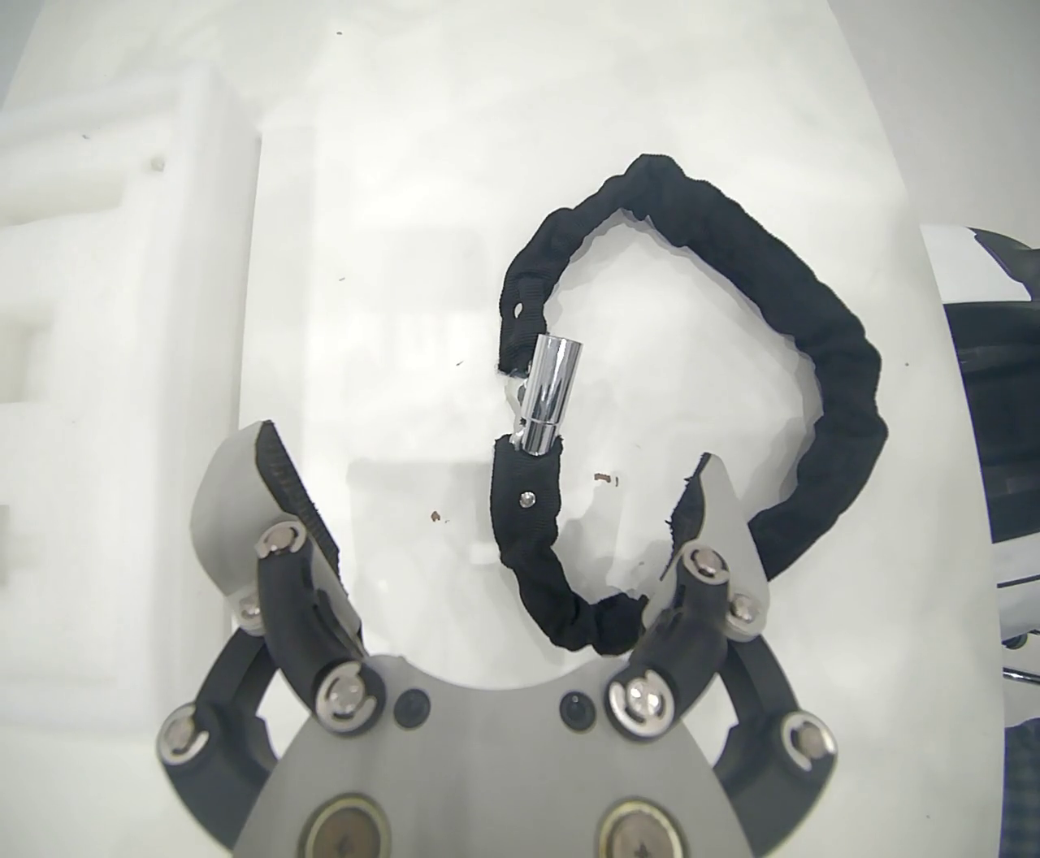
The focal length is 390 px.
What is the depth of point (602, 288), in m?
0.20
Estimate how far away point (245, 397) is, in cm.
19.2
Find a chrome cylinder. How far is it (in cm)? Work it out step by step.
Pixel: (550, 379)
Endpoints: (528, 453), (560, 337)
Apparent size = sqrt((560 - 528)**2 + (453 - 337)**2) = 120 px
Real size ~ 4.8 cm
Depth = focal length * real size / apparent size = 390 * 4.8 / 120 = 15.6 cm
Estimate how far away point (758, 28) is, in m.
0.23
